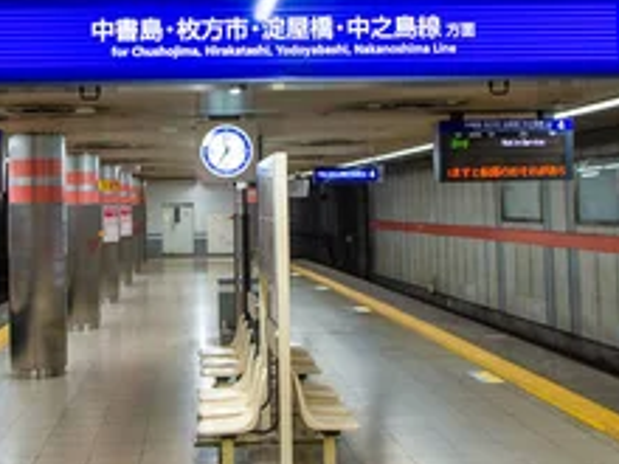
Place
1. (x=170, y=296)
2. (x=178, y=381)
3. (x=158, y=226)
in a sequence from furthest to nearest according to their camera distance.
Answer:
(x=158, y=226) → (x=170, y=296) → (x=178, y=381)

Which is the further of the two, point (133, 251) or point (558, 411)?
point (133, 251)

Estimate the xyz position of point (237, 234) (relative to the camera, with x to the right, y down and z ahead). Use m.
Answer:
(-0.98, 0.02, 13.29)

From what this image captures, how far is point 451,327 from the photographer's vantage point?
56.4 ft

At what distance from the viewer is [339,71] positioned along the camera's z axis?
3.66 metres

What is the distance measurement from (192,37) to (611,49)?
5.18 ft

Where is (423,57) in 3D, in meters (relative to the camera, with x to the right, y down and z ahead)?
(0.42, -0.66, 3.68)

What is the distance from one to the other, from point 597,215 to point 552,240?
162 cm

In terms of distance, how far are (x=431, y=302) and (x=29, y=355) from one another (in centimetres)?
1380

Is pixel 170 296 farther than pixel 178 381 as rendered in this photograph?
Yes

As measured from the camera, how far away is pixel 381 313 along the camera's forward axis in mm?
17611

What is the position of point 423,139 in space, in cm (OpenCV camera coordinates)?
(198, -166, 1741)

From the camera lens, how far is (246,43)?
3.64 meters

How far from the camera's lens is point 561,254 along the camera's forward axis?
1648cm

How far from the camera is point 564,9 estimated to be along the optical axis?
373cm

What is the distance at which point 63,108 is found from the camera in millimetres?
10054

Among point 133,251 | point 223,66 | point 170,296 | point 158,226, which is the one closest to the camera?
point 223,66

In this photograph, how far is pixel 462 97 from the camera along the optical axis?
34.7 ft

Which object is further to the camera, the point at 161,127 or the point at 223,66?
the point at 161,127

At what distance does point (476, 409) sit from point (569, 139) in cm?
407

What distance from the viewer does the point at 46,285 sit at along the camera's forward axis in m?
11.5

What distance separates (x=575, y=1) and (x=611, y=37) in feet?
0.64

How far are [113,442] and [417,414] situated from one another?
9.12ft
